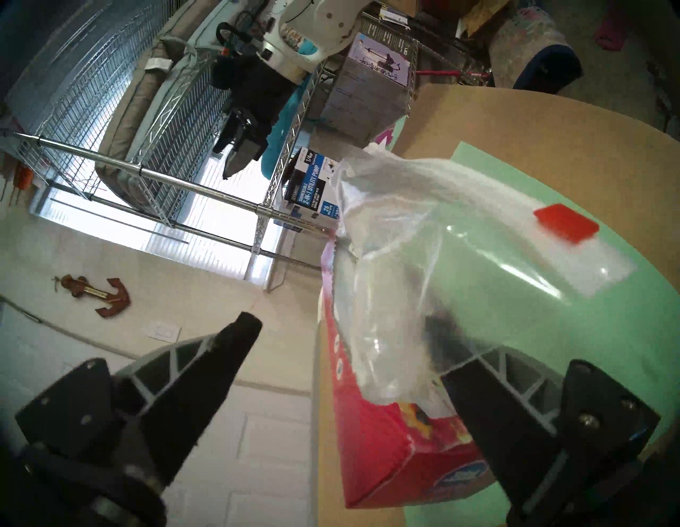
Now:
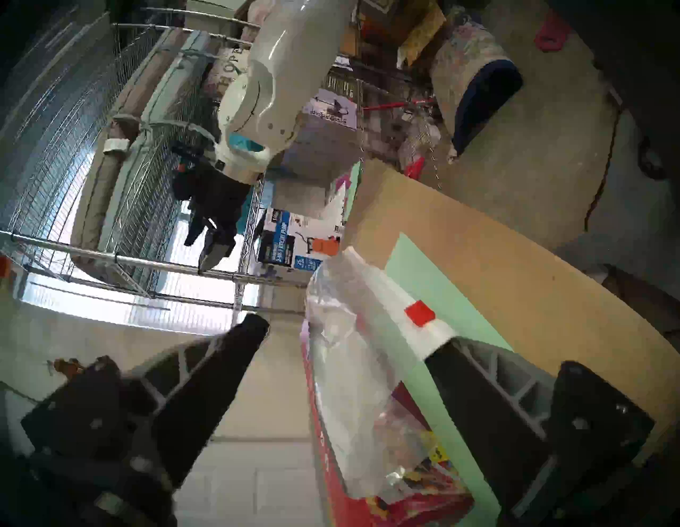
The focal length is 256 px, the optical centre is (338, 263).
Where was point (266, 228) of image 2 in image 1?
[297, 167]
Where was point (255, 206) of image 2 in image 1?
[290, 141]
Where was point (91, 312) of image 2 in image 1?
[109, 234]
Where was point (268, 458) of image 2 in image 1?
[261, 405]
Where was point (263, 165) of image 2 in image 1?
[313, 64]
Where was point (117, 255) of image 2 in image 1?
[142, 168]
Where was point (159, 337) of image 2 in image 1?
[173, 268]
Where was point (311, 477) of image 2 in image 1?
[300, 433]
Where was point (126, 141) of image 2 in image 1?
[169, 62]
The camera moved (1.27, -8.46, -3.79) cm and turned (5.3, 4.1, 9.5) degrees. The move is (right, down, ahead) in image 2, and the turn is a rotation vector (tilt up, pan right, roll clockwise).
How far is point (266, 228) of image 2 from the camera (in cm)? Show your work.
Same point in image 1: (297, 167)
Lens distortion: small
Corrected for the turn = (297, 167) rotated by (-5.3, -4.1, -9.5) degrees = (266, 201)
Parallax in y = 201 - 228 = -27 px
Pixels from centre = 201 - 263 = -62 px
Depth = (focal length * move down - pixels from centre * move ahead) / parallax = (256 * (-8.46) - (-62) * (-3.79)) / (-27) = (-2165.76 - 234.98) / (-27) = -2400.74 / (-27) = 88.9 cm
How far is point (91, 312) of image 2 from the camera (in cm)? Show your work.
Same point in image 1: (109, 234)
Lens distortion: too large to triangulate
Depth by eye: about 95.0 cm
